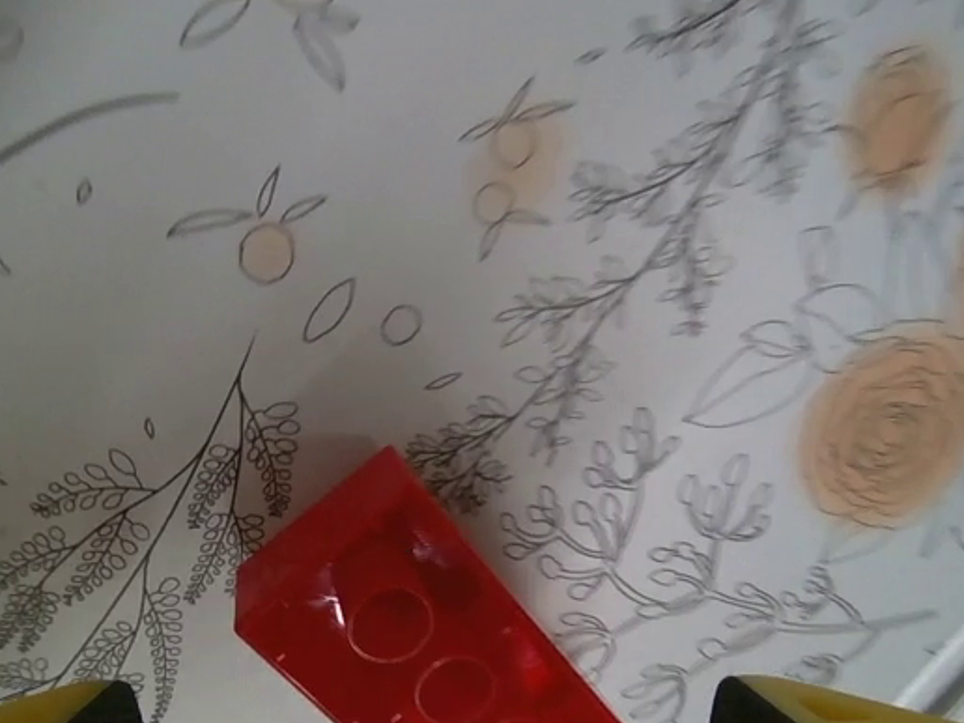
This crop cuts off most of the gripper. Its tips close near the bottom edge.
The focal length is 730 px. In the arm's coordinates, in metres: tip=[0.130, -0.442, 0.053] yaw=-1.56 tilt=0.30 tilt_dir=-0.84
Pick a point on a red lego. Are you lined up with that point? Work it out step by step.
Red lego: at (434, 684)
Spot straight below the gripper: (405, 661)
Offset right in the image ~ 0.004 m
Offset up in the image ~ -0.005 m
Image right, in the arm's axes = (cos(yaw), sin(yaw)) = (cos(-1.56), sin(-1.56)) = (0.011, -1.000)
Image up, in the arm's axes = (-sin(yaw), cos(yaw)) = (1.000, 0.011)
Move = offset right * image right + offset up * image up = 0.004 * (0.011, -1.000) + (-0.005) * (1.000, 0.011) = (-0.005, -0.004) m
Goal = tip + move = (0.130, -0.442) + (-0.005, -0.004) = (0.125, -0.446) m
Length of the move = sqrt((-0.005)**2 + (-0.004)**2) = 0.006 m
Lined up (within 0.02 m)? 0.006 < 0.02, so yes
